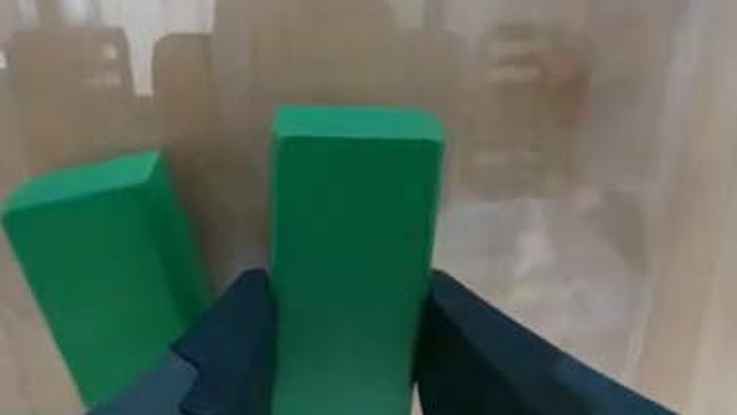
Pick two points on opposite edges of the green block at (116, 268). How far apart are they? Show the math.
True span: about 2.6 cm
Endpoints: (39, 303), (190, 236)
Span in the image = sqrt((190 - 39)^2 + (303 - 236)^2) = 165 px
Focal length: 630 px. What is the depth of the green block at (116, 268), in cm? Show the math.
Distance = focal length * true span / span in the image = 630 * 2.6 / 165 = 9.9 cm
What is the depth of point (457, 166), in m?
0.118
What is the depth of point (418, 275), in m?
0.090
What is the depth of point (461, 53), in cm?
11.2
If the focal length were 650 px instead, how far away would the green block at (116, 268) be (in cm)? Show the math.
Distance = focal length * true span / span in the image = 650 * 2.6 / 165 = 10.2 cm
